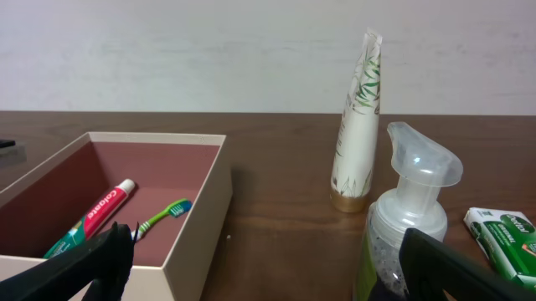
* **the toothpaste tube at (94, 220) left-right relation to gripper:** left
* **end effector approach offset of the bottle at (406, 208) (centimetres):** 6.0
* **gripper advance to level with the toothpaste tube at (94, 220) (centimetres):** 18.0
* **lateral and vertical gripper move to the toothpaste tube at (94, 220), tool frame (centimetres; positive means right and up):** [-20.2, -13.6]
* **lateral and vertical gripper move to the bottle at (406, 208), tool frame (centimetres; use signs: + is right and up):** [8.4, -2.8]
